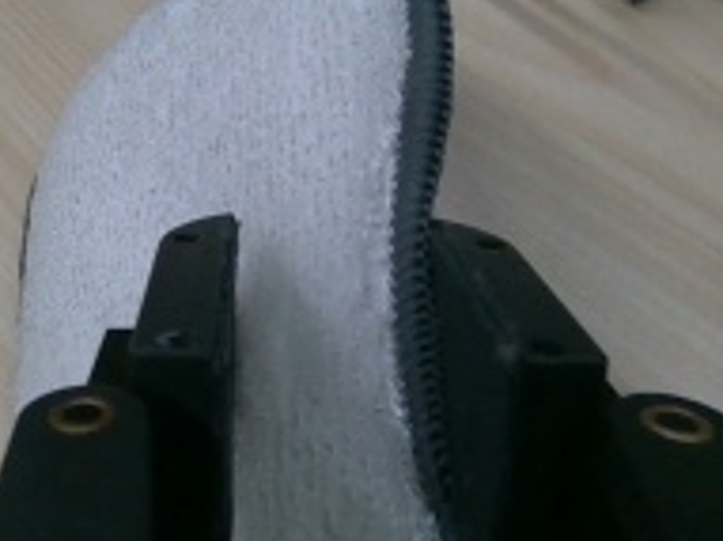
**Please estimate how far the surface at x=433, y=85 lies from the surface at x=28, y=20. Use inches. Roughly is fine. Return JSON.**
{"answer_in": 5}

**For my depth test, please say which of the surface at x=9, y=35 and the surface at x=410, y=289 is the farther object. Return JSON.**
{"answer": "surface at x=9, y=35"}

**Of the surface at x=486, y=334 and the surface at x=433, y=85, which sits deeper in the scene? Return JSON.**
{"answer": "surface at x=433, y=85"}

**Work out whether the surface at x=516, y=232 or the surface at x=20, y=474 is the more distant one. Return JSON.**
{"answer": "surface at x=516, y=232"}

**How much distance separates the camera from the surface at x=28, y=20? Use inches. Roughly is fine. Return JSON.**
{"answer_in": 8}

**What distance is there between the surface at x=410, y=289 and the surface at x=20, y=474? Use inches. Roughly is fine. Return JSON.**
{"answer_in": 2}

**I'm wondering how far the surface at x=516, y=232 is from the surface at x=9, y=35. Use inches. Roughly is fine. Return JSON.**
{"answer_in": 5}

